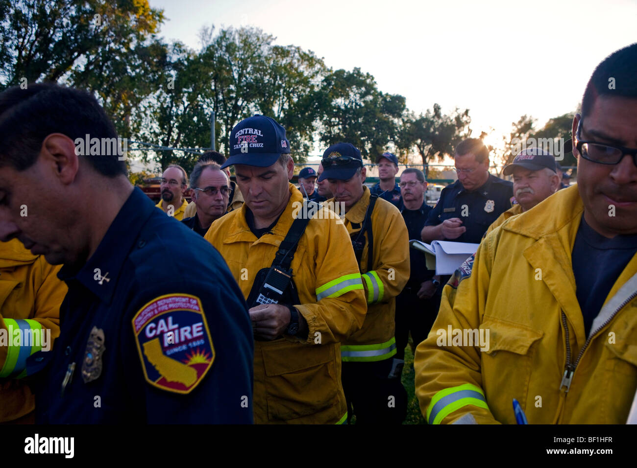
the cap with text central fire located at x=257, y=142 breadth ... 0.20 meters
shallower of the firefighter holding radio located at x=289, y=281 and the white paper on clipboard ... the firefighter holding radio
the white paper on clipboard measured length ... 0.24 meters
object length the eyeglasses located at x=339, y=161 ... 0.17 meters
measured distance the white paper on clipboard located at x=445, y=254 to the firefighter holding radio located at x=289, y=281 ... 0.72 meters
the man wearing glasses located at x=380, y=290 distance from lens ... 1.83 meters
